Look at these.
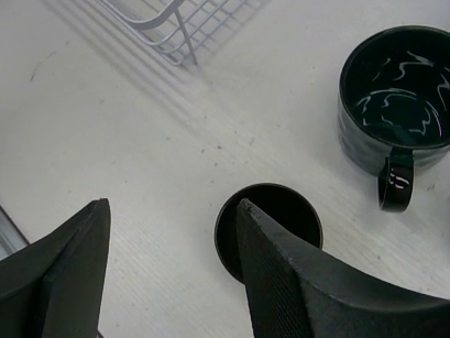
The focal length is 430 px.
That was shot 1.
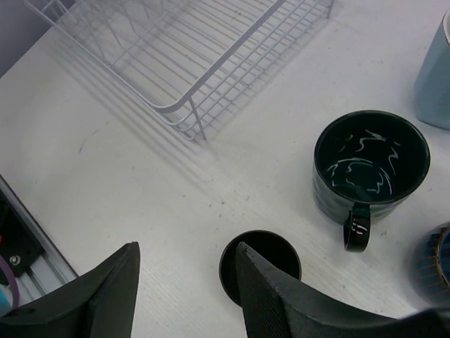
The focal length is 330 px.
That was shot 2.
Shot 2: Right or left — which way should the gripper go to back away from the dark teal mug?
Left.
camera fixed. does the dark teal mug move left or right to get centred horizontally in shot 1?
Left.
